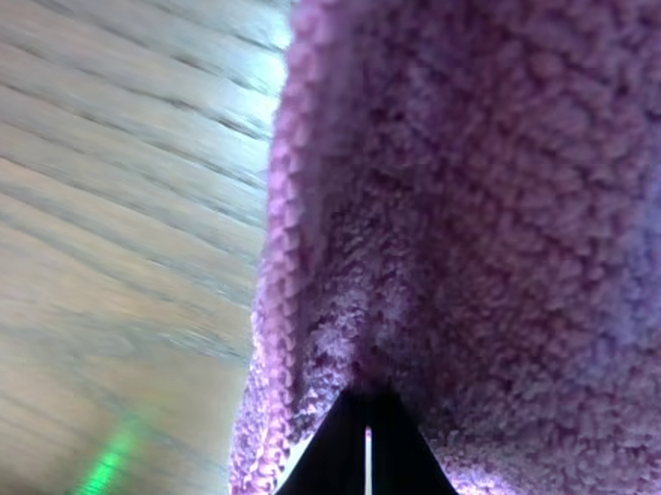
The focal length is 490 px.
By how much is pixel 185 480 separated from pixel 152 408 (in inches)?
1.52

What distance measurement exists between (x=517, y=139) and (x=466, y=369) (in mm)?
40

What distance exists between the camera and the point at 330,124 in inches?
2.38

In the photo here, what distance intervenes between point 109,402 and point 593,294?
119 millimetres

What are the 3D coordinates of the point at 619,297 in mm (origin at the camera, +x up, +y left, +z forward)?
(-7, -40, 64)

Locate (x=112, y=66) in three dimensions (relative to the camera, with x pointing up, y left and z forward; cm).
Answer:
(2.4, 2.9, 6.6)

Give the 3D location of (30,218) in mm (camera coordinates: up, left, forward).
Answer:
(5, 54, 92)

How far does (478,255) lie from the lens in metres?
0.067

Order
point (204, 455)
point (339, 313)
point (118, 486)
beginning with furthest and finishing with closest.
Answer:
1. point (118, 486)
2. point (204, 455)
3. point (339, 313)

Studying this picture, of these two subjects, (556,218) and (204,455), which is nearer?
(556,218)

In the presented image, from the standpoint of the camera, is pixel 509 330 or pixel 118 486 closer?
pixel 509 330

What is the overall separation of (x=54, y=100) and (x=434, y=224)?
5.7 centimetres

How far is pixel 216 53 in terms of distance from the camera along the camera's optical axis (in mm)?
60

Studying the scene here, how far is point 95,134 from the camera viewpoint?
0.074 meters

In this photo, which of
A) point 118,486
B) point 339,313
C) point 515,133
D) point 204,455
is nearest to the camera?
point 515,133

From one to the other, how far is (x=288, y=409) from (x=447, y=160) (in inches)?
2.31

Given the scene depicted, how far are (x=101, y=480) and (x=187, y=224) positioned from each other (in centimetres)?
13.4

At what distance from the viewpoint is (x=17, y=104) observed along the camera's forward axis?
0.075m

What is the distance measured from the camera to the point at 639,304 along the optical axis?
64 mm

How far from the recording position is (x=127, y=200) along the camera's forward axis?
0.266ft

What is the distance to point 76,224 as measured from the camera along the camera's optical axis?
0.089 m

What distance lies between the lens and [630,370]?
0.070m
